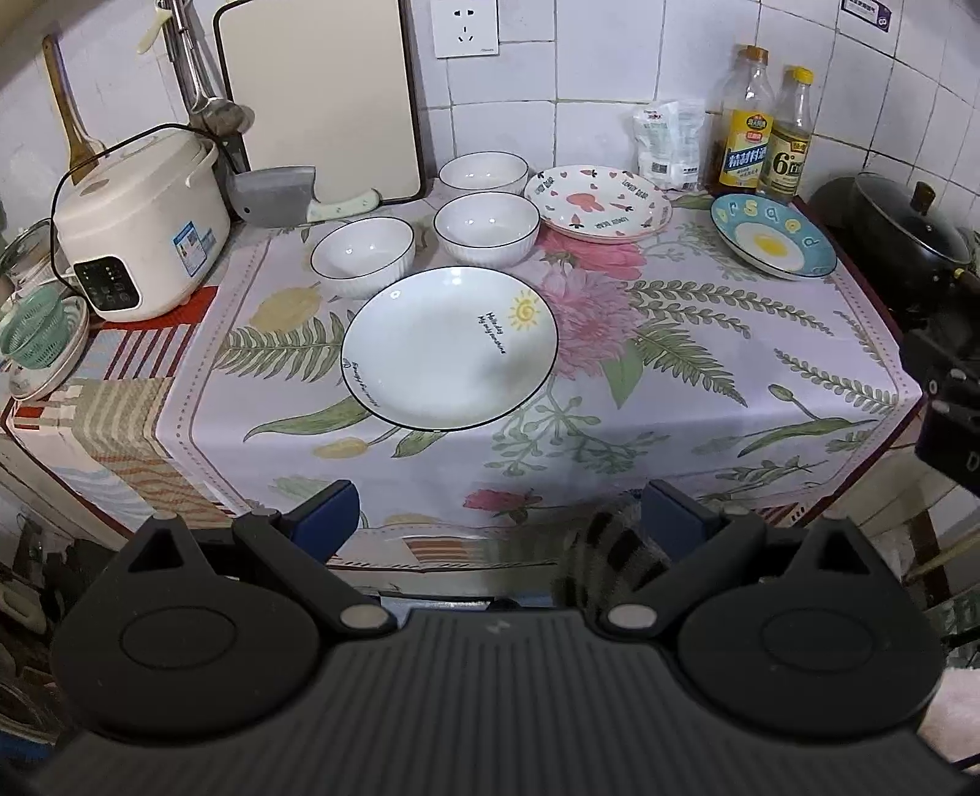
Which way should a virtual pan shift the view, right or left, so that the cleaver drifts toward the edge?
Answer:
right
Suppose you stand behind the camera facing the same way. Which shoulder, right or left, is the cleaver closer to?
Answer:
left
